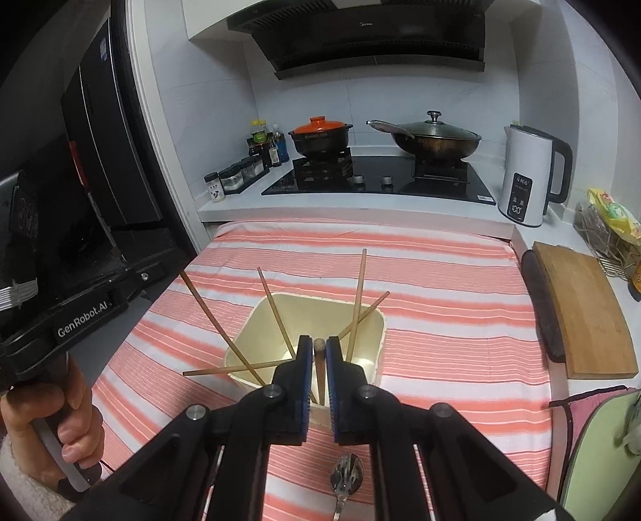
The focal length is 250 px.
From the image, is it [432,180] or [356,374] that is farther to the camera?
[432,180]

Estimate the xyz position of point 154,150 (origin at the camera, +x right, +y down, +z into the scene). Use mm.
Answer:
(-553, -432, 624)

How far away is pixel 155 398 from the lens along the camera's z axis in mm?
342

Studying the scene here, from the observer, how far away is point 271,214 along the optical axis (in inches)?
28.64

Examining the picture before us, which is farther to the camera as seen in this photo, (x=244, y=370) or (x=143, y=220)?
(x=143, y=220)

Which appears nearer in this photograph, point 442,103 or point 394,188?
point 394,188

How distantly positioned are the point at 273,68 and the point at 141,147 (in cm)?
72.8

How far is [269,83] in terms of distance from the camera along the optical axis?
0.926 meters

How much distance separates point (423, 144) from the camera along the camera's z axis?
0.603 meters

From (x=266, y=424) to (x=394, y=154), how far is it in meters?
1.159

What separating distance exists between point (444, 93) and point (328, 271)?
3.057 feet

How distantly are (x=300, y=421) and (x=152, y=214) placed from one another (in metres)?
1.118

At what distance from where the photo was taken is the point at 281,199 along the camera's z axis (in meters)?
0.752

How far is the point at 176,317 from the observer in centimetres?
49.7

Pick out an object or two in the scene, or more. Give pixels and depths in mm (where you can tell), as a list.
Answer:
- cutting board (581, 312)
- wooden-handled utensil (319, 344): 120 mm
- spoon (346, 475): 215 mm

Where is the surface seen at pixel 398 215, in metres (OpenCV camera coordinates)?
(0.207, -0.154, 0.585)

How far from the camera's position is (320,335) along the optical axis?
31.8 cm

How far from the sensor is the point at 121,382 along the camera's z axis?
14.51 inches
